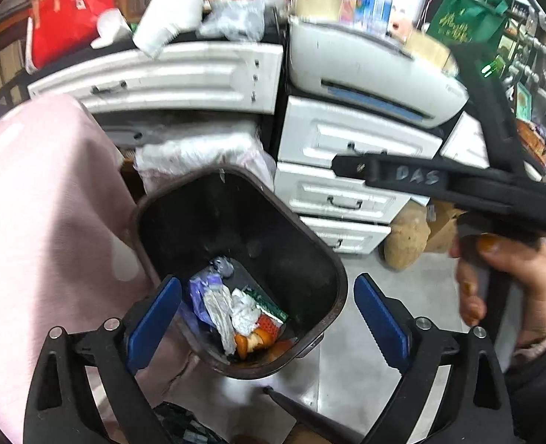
Any idea how far the surface at column 273, row 128 is from the surface at column 142, row 346?
Approx. 20.8 inches.
Calculate the distance from the surface at column 333, row 356 to the surface at column 326, row 245.
Approx. 24.0 inches.
Give a pixel on any trash, and its distance along the optical axis in inches.
column 238, row 317, 16.7 inches
Point to any bin, then give the depth in inches.
column 238, row 272, 22.1 inches
